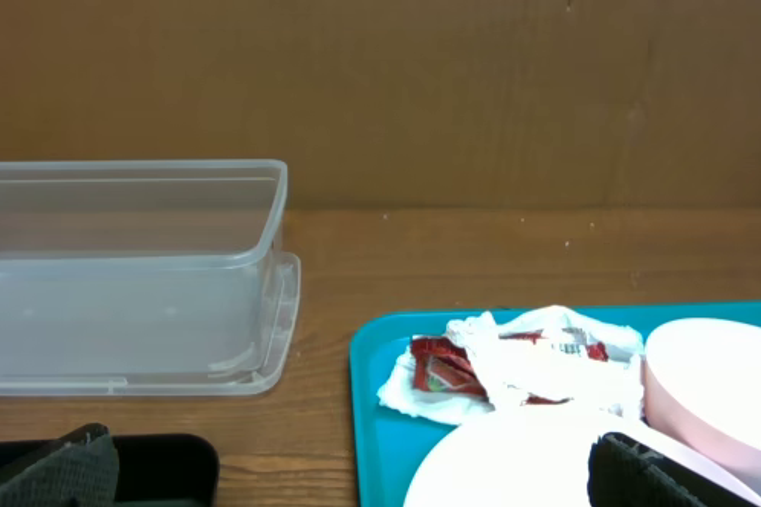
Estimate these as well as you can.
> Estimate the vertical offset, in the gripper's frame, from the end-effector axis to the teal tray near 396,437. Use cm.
It's 14.9 cm down.
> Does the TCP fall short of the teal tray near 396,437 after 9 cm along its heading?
yes
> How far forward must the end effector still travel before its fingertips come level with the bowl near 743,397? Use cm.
18.2 cm forward.
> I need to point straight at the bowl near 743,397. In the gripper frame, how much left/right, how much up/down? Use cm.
Move the gripper 25.2 cm right and 13.9 cm down.
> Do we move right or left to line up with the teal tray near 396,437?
That's right.
